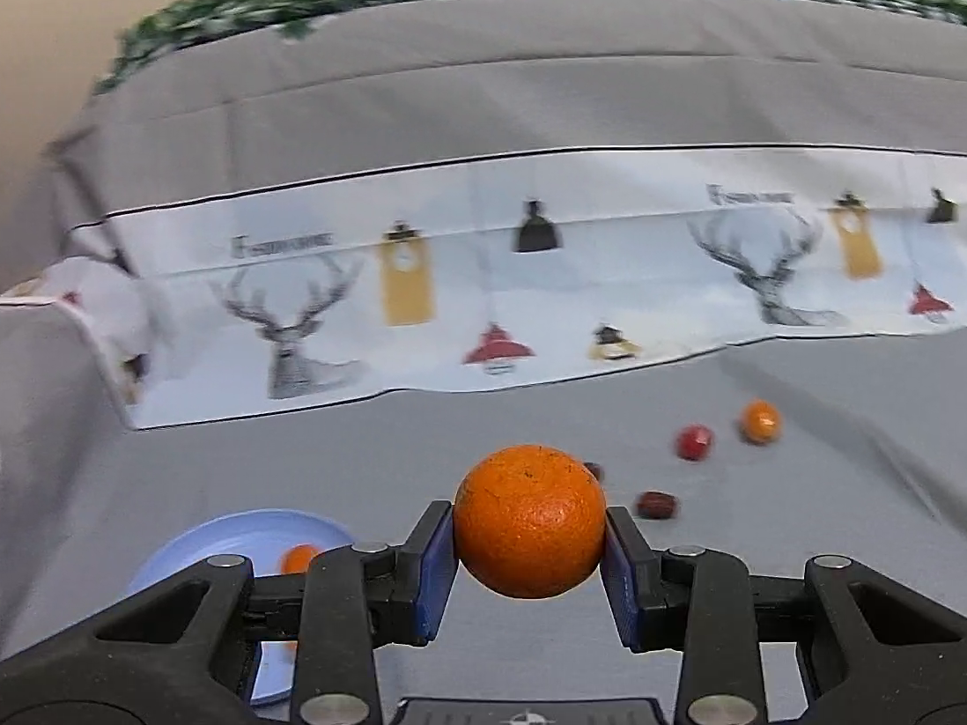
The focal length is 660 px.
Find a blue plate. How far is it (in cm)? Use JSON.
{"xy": [264, 536], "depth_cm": 49.9}
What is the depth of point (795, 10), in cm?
78.7
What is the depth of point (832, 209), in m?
0.836
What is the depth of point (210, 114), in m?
0.743
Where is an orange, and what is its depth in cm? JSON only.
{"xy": [528, 513], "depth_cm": 12.5}
